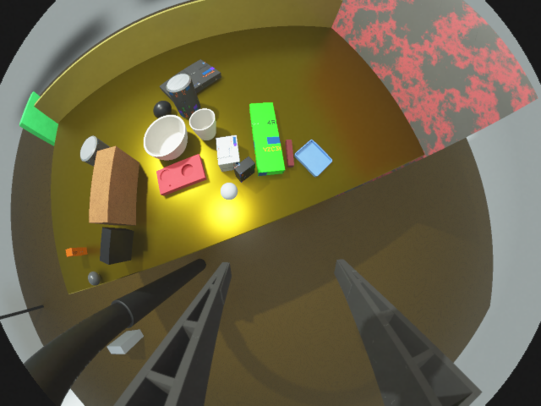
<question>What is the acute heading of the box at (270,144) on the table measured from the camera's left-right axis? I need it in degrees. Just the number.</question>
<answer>82</answer>
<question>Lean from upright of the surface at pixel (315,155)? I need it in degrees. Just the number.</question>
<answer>90</answer>
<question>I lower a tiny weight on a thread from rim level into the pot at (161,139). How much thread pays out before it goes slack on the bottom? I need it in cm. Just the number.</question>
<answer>6</answer>
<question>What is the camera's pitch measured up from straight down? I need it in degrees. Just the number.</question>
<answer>11</answer>
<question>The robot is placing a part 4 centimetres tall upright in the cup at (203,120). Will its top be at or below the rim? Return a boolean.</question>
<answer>true</answer>
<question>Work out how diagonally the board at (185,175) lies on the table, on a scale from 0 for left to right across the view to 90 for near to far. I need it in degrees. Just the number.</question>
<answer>20</answer>
